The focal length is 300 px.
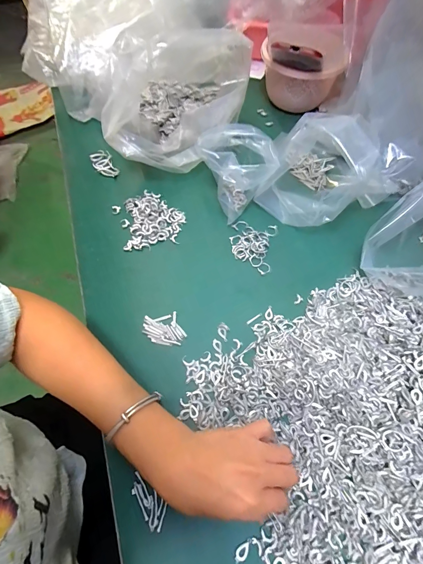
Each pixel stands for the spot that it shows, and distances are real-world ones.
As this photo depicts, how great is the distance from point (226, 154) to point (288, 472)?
0.362 metres

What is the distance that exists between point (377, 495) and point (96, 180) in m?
0.542

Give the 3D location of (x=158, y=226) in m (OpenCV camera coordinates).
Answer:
(-0.077, -0.081, 0.437)

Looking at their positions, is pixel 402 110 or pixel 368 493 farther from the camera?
pixel 402 110

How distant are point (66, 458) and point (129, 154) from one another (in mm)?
407

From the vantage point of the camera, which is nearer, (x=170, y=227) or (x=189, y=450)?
(x=189, y=450)

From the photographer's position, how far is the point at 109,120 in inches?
15.66

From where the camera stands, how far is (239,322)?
37.7 cm

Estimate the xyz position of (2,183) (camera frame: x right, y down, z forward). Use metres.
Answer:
(-0.940, -0.443, 1.356)

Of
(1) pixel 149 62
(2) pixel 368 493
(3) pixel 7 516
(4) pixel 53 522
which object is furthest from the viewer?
(1) pixel 149 62

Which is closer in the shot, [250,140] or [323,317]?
[323,317]

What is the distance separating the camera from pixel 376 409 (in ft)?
1.045

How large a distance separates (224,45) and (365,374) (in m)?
0.433

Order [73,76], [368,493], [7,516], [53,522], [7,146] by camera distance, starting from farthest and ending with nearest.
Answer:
[7,146]
[73,76]
[368,493]
[53,522]
[7,516]

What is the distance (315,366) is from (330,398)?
3.6 cm

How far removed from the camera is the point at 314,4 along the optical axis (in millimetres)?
615

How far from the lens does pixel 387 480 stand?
11.53 inches

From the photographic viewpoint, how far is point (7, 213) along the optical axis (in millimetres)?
1353

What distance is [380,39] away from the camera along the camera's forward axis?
1.252ft

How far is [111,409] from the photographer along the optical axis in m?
0.268

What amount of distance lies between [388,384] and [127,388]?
27.1 cm

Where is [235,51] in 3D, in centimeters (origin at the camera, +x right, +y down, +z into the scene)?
(3.2, -30.6, 40.2)

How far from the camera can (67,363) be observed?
278mm
